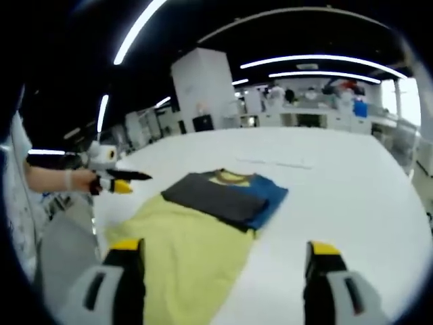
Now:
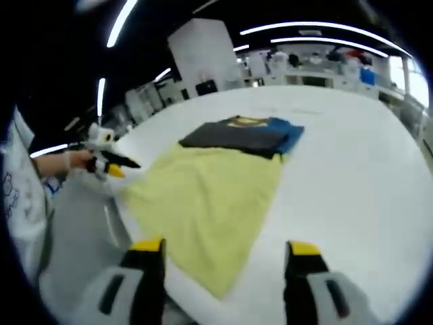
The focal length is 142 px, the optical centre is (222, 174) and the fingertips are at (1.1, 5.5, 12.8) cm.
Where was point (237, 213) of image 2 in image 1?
[201, 291]
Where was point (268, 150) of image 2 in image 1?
[242, 224]
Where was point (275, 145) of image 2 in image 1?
[249, 219]
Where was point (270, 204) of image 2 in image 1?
[234, 285]
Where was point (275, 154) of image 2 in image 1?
[249, 229]
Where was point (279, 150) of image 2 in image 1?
[252, 226]
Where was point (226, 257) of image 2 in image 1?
out of view
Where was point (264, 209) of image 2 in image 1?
[226, 290]
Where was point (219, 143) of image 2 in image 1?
[197, 206]
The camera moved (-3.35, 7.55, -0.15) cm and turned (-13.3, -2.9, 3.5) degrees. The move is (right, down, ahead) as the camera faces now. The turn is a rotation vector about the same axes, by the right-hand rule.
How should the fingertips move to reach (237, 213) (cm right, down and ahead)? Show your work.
In image 1: (201, 291)
Lens distortion: too large to triangulate
Depth ≈ 19.0 cm
Right of the camera ≈ 2.1 cm
Down from the camera ≈ 5.4 cm
From the fingertips = (right, down, depth) - fingertips = (2.1, 5.4, 19.0) - (1.1, 5.5, 12.8) = (1.0, -0.1, 6.2) cm
Between the fingers? no
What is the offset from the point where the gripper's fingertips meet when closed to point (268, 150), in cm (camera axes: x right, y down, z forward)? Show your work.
In image 1: (242, 224)
Lens distortion: too large to triangulate
Depth ≈ 26.7 cm
Right of the camera ≈ 9.1 cm
Down from the camera ≈ -4.7 cm
From the fingertips = (right, down, depth) - fingertips = (9.1, -4.7, 26.7) - (1.1, 5.5, 12.8) = (8.0, -10.2, 13.9) cm
Between the fingers? no
